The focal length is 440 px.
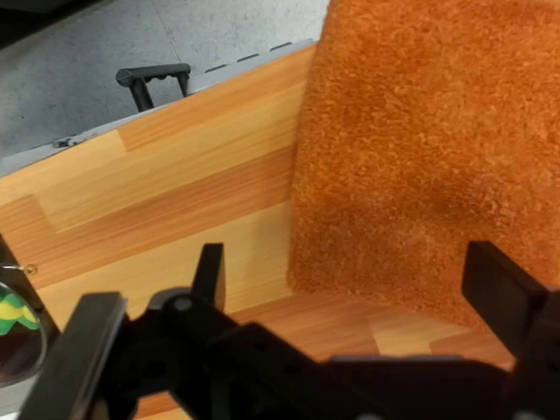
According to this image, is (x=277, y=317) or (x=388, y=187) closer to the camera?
(x=388, y=187)

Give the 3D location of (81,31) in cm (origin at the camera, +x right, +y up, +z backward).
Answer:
(-36.6, 32.8, -81.0)

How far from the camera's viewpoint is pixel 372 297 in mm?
259

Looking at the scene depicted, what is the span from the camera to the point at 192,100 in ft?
0.821

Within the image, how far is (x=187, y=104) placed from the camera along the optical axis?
0.251 m

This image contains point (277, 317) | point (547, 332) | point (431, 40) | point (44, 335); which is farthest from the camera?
point (44, 335)

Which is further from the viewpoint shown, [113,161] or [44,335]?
[44,335]

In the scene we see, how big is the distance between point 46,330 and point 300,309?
0.734 feet

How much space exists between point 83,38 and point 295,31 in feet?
1.286

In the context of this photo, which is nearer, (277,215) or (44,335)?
(277,215)

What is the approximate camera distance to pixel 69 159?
268mm

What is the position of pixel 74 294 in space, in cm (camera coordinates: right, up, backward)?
(-14.1, -5.8, -30.3)

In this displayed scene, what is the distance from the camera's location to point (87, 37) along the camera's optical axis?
2.665ft

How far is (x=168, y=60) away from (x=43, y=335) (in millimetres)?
591

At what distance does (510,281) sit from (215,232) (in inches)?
7.16

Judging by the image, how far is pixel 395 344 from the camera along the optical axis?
296 millimetres

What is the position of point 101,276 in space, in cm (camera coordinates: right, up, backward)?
(-12.0, -4.5, -29.6)

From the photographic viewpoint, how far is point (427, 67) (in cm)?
21.7

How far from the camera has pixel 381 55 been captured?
0.713ft

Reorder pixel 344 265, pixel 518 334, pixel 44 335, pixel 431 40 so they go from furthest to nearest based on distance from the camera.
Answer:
pixel 44 335 > pixel 344 265 > pixel 431 40 > pixel 518 334

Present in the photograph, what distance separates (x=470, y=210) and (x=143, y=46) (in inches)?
29.01

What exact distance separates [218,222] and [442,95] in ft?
0.475

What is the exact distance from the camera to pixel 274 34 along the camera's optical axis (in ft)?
2.588
